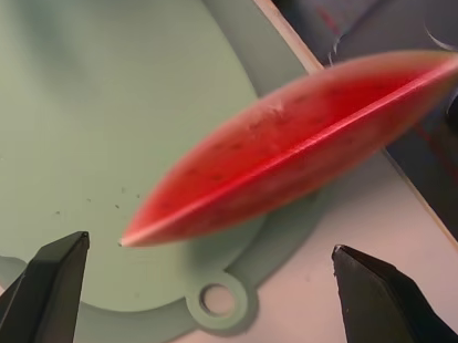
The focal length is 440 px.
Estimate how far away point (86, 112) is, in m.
0.243
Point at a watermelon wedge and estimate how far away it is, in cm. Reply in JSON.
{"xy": [321, 124], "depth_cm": 15.8}
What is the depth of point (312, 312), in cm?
23.6
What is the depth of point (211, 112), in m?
0.224
